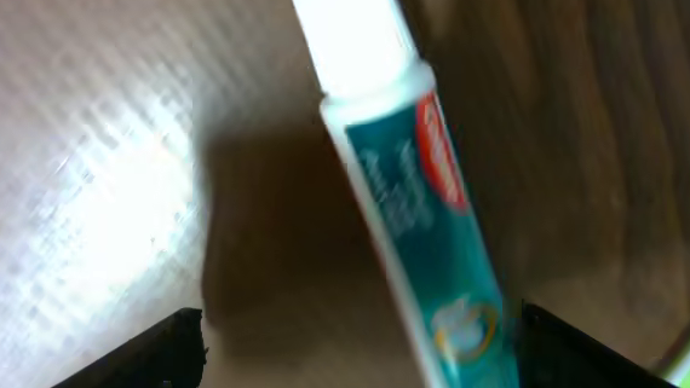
Is the spot at (340, 320) further back in the scene than the toothpaste tube located at (414, 200)?
(1) No
(2) Yes
Answer: (2)
What's the additional depth of the spot at (374, 377) compared with the spot at (443, 204)?
(1) 1 centimeter
(2) 4 centimeters
(3) 2 centimeters
(4) 9 centimeters
Answer: (2)
What distance is the spot at (239, 90) from the camera at?
(1) 6 centimeters
(2) 8 centimeters
Answer: (2)
How far apart are the spot at (542, 293) and the spot at (216, 268) in real space, point to point?
(1) 9 centimeters
(2) 6 centimeters
Answer: (1)
